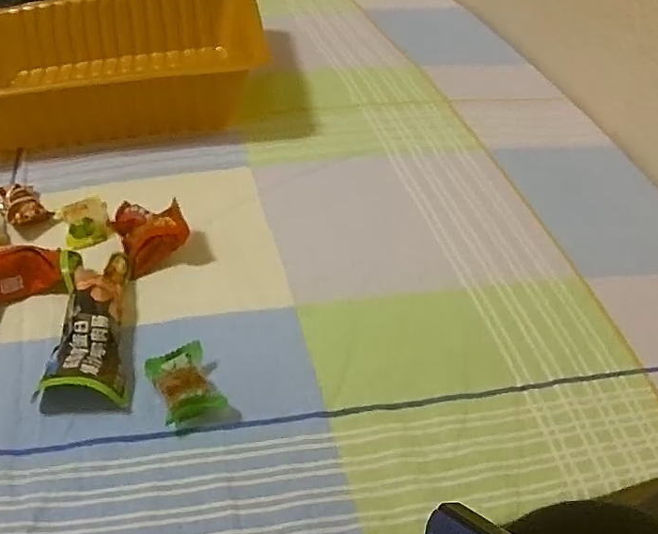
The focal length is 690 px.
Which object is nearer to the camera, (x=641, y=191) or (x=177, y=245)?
(x=177, y=245)

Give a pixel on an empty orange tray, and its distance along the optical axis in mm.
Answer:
(96, 107), 483 mm

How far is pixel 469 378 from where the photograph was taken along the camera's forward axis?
345 millimetres

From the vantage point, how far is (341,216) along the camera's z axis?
0.445 metres

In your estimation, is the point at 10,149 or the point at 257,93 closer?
the point at 10,149

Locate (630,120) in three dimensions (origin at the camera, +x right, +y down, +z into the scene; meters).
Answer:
(0.242, -0.118, 0.516)

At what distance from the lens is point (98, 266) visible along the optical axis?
40.3 cm

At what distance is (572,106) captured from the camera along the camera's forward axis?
57.7 cm

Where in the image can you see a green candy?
(185, 384)

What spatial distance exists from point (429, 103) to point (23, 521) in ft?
1.439

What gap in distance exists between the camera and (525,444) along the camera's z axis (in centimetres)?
31.5

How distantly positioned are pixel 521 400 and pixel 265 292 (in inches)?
5.91

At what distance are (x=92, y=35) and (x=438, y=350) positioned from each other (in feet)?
1.511

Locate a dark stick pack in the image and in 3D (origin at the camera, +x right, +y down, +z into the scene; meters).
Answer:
(91, 362), at (-0.113, 0.045, 0.320)

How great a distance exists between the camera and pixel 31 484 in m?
0.286

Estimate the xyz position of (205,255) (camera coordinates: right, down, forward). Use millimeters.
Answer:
(-73, -7, 412)

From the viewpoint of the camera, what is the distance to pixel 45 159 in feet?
1.635

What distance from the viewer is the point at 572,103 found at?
0.581 metres

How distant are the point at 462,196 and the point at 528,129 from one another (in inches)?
4.79

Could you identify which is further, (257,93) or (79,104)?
(257,93)
